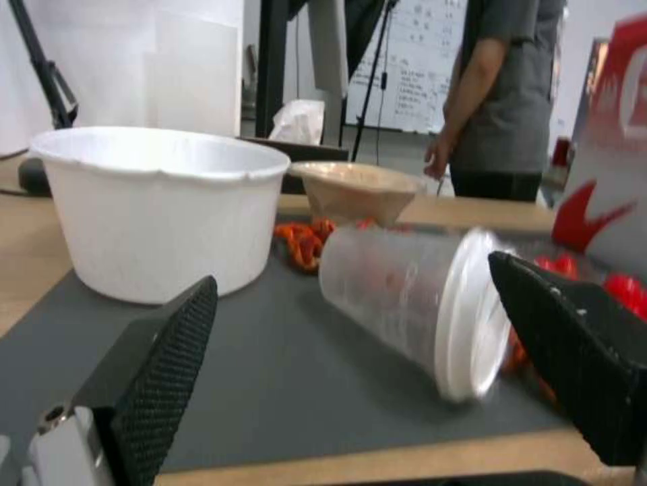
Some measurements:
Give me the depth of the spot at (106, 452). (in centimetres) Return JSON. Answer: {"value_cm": 6.6}
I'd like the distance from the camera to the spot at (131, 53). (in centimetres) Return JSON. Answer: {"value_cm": 64.8}
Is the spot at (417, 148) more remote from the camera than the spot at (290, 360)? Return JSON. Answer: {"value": true}
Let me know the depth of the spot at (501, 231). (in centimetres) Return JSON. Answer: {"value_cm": 64.2}
